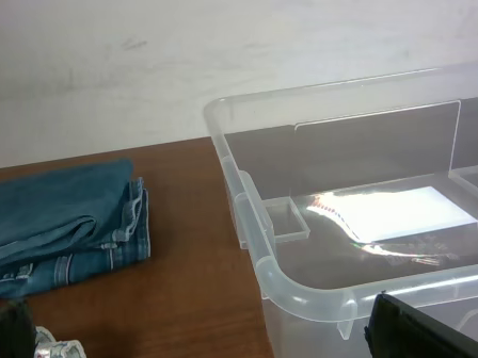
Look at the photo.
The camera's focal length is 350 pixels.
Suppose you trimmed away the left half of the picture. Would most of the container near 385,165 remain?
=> yes
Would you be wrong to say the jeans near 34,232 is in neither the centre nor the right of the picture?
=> no
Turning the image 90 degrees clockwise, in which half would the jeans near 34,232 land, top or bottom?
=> top
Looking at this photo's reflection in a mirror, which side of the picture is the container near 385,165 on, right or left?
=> left
